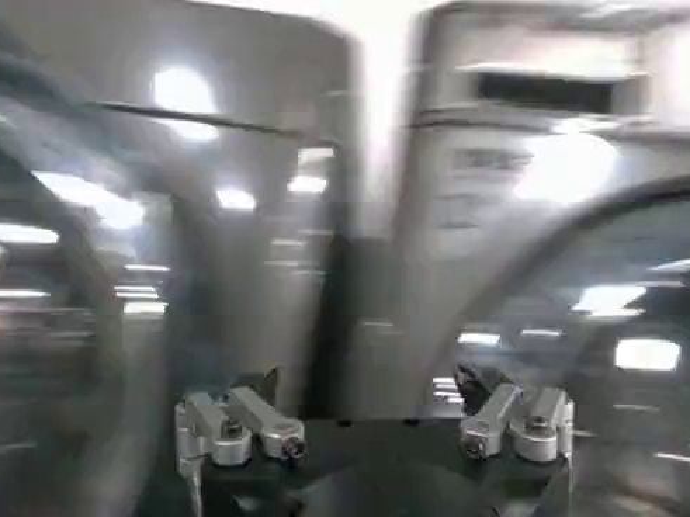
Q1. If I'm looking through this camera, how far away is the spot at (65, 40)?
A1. Approximately 0.528 m.

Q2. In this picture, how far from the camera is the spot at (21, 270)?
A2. About 0.448 m.

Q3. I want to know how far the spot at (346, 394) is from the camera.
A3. It's 0.488 m away.

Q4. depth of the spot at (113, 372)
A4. 0.448 m.

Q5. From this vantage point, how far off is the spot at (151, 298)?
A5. Roughly 0.462 m.

